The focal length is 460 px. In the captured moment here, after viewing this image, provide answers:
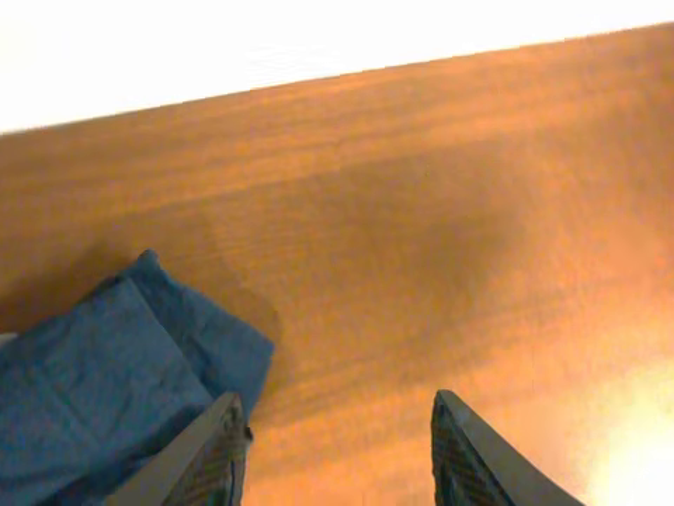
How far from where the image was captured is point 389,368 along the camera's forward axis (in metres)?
0.488

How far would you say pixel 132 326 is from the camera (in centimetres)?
39.6

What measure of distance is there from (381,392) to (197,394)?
0.186 meters

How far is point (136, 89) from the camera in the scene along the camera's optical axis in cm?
56.2

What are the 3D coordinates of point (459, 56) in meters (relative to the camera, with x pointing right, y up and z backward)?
(0.179, 0.286, -0.661)

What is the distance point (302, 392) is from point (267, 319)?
0.284ft

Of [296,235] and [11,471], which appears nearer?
[11,471]

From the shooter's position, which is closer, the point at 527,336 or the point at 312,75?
the point at 527,336

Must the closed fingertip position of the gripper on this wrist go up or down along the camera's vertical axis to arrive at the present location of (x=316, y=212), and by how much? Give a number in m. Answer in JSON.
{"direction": "up", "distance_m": 0.082}

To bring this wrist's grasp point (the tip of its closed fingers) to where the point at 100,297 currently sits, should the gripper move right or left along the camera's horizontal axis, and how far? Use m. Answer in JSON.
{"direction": "left", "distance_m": 0.204}

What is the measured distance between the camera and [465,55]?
0.664m

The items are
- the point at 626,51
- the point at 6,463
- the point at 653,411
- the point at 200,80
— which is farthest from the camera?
the point at 626,51

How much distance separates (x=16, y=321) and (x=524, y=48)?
2.466 ft

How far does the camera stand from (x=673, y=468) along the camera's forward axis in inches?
18.40

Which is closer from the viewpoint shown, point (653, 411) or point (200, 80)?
point (653, 411)

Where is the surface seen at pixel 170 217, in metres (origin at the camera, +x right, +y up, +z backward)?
(-0.195, 0.042, -0.537)

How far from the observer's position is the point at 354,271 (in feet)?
1.727

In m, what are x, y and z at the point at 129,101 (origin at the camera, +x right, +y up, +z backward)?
(-0.262, 0.191, -0.576)

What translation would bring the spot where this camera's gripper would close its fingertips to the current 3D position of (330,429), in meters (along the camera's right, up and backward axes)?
(-0.006, -0.145, -0.366)

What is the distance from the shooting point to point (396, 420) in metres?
0.469

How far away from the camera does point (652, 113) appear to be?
648 mm

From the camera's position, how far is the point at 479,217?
1.852ft

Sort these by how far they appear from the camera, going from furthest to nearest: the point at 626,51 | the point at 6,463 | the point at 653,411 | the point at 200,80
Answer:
the point at 626,51, the point at 200,80, the point at 653,411, the point at 6,463

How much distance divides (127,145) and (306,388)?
37.1 centimetres

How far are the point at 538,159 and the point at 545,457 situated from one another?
36.7 centimetres

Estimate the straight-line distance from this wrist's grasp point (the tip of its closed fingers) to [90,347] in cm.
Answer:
36.1

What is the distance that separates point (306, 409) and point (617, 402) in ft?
1.106
